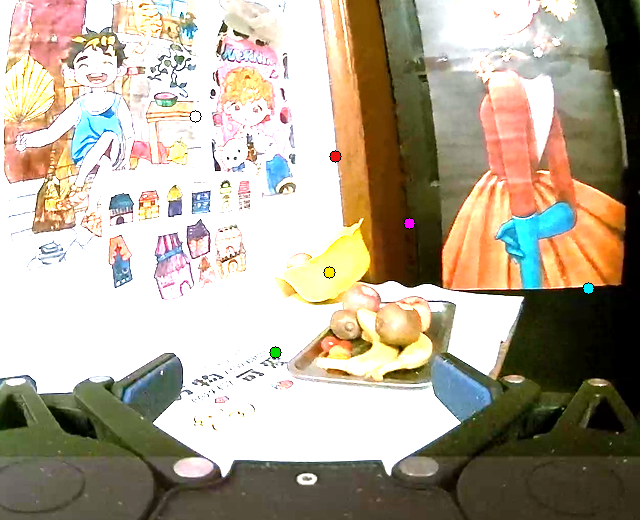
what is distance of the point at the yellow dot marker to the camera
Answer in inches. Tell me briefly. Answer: I'd say 29.4 inches.
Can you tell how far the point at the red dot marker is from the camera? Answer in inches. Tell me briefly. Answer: Looks like 37.1 inches.
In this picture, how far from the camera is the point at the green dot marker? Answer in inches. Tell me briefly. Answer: 22.6 inches from the camera.
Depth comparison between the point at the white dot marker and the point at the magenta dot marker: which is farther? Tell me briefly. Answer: Probably the point at the magenta dot marker.
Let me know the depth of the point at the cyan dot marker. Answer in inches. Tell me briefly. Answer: Close to 37.6 inches.
